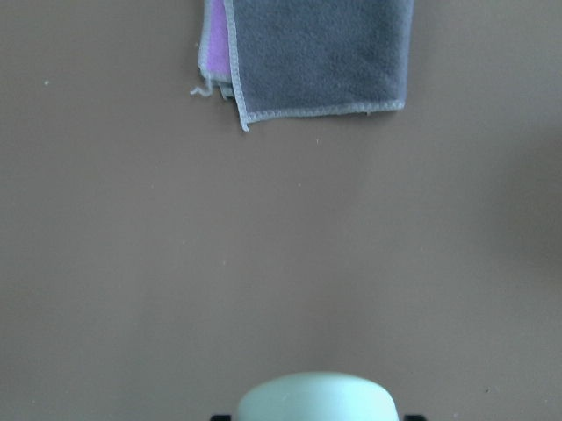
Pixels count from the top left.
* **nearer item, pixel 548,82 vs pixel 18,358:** pixel 548,82
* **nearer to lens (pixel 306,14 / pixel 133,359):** pixel 306,14
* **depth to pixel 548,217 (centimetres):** 28
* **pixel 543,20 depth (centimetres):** 27
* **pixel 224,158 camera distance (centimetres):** 30
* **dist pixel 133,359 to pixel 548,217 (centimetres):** 33
